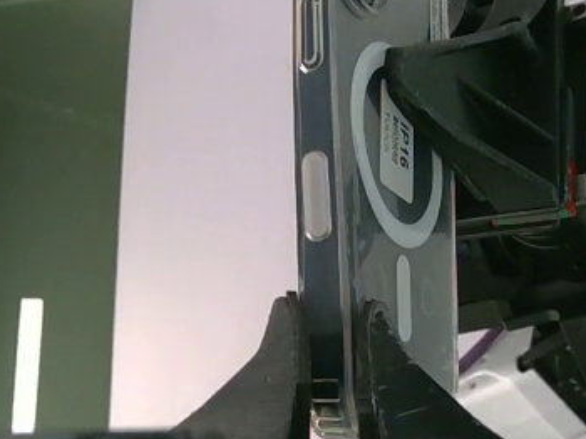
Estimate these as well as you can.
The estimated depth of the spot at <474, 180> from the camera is 21.4 cm.
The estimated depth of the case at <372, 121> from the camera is 16.3 cm.
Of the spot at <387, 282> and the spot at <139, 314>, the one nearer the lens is the spot at <387, 282>.
